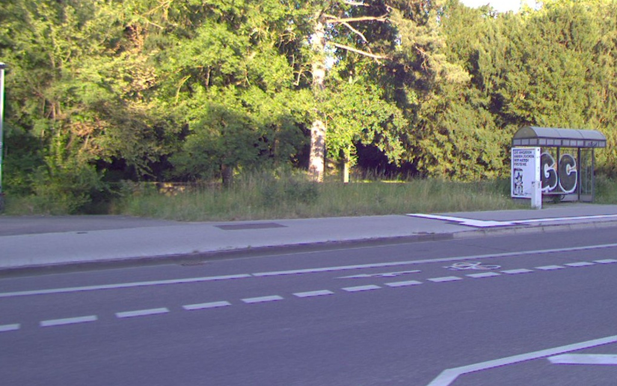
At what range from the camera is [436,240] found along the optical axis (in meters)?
12.0

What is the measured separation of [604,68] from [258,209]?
143 ft

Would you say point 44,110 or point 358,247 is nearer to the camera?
point 358,247

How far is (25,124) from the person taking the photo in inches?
950

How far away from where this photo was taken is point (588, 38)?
47.4m

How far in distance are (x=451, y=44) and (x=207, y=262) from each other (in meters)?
56.8

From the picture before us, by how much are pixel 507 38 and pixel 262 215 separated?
41424mm

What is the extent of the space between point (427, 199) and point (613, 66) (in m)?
40.5

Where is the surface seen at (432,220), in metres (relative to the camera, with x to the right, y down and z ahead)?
(3.09, 0.66, 14.58)

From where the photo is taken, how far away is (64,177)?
2217cm

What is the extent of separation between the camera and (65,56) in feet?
79.7

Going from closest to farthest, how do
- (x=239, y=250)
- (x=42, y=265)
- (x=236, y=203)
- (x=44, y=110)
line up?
1. (x=42, y=265)
2. (x=239, y=250)
3. (x=236, y=203)
4. (x=44, y=110)

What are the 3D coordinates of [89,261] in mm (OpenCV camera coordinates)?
(-3564, 1069, 10185)

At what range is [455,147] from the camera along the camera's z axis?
55614 mm

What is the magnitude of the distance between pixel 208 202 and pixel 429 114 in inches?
1670

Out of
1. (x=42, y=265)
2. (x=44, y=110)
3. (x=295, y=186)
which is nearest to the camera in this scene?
(x=42, y=265)

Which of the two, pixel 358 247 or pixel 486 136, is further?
pixel 486 136

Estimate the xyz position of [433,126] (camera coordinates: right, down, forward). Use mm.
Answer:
(12217, -6183, 56332)

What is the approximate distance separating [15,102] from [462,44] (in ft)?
144

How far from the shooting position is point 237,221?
14547 millimetres

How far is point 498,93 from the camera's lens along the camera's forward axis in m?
52.7

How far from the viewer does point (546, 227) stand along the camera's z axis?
46.3ft
